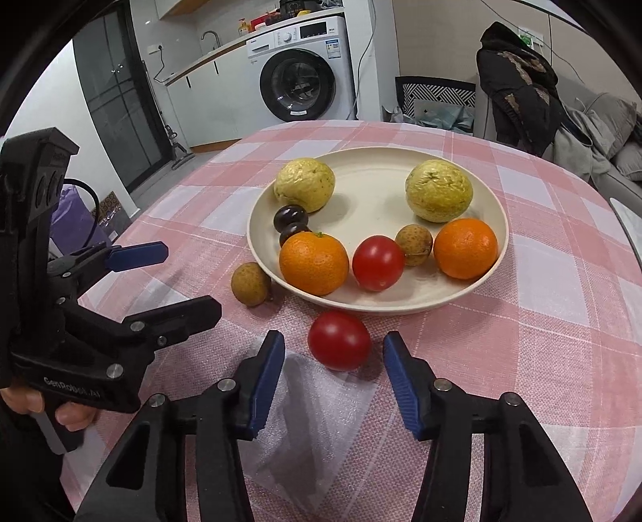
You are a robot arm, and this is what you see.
What does the red tomato at pixel column 339, row 341 measure across? Give it in meters. -> 0.031m
How far is the red tomato at pixel column 339, row 341 from where the picture was taken? Give it in meters. -> Looks like 0.109m.
